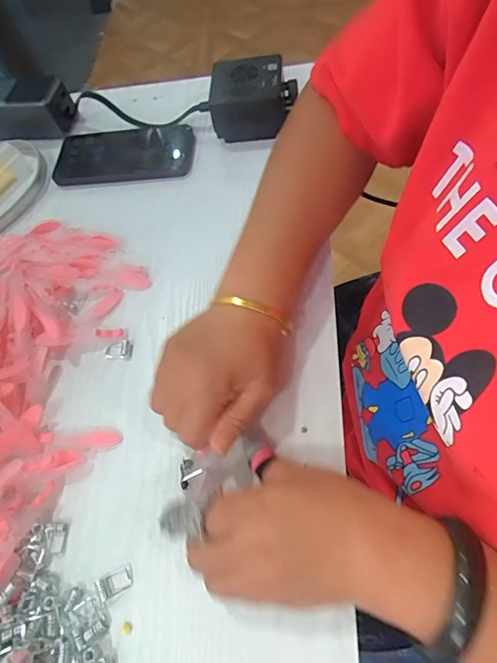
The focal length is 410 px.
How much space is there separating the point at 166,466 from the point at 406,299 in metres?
0.212

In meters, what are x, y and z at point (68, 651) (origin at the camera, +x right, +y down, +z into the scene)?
(-0.115, 0.204, 0.263)

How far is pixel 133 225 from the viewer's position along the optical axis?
0.429 m

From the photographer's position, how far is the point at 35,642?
0.264 metres

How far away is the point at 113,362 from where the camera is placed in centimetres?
36.1

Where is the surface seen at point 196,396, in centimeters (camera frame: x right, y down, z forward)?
(-3.4, 4.2, 27.0)

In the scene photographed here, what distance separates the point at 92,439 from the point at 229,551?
5.96 inches

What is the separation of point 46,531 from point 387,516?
23.8cm

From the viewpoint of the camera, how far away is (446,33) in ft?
0.715

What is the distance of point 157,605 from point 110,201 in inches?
14.90

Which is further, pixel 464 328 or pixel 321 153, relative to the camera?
pixel 321 153

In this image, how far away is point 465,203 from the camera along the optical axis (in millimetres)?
226

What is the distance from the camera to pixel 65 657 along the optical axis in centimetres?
26.1

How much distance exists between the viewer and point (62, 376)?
0.364m

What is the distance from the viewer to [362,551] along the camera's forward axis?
0.221 metres

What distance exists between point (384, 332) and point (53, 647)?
0.336m

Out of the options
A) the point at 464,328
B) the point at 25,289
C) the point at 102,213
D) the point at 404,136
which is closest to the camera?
the point at 464,328

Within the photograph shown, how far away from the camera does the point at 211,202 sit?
442 mm

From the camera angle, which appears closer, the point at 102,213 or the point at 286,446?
the point at 286,446

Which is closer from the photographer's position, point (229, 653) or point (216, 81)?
point (229, 653)

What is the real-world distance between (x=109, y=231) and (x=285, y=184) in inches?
7.89

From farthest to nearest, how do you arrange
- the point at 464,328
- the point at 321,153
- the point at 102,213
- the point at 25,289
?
1. the point at 102,213
2. the point at 25,289
3. the point at 321,153
4. the point at 464,328

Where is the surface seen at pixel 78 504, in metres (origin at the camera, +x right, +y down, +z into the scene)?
(-0.128, 0.130, 0.310)
